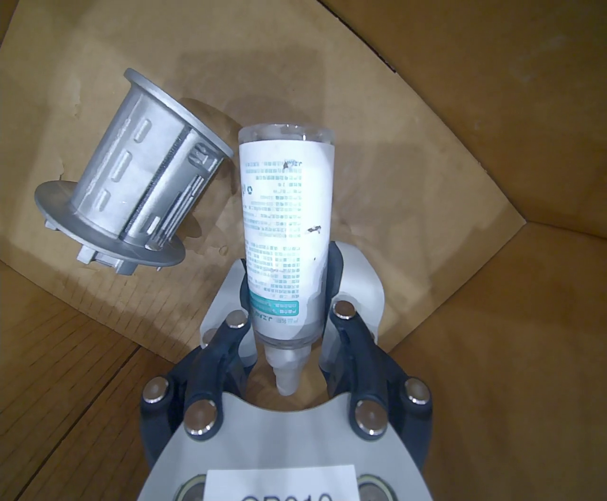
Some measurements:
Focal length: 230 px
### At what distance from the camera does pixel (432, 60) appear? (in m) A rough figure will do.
0.08

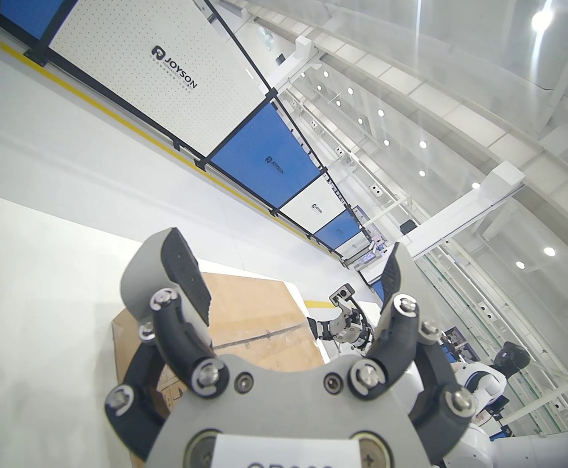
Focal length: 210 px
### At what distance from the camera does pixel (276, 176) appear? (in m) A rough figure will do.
2.97

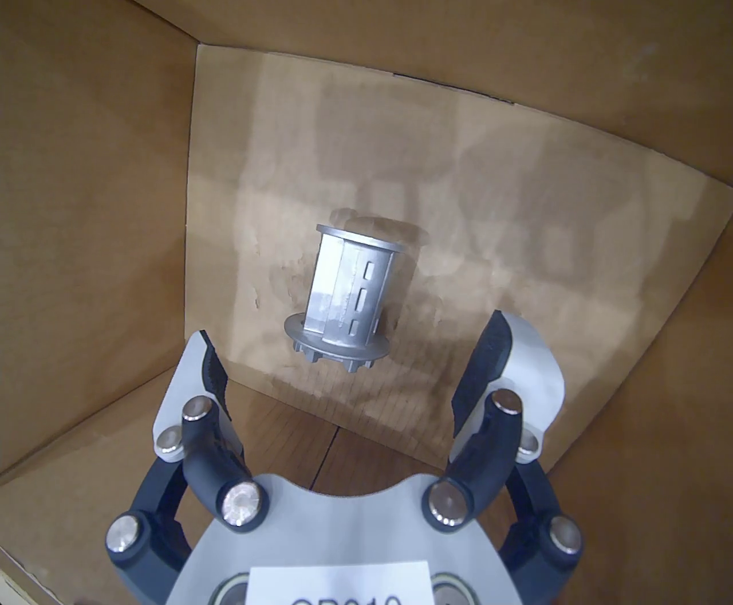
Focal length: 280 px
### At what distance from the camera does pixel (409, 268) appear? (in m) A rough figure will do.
0.16

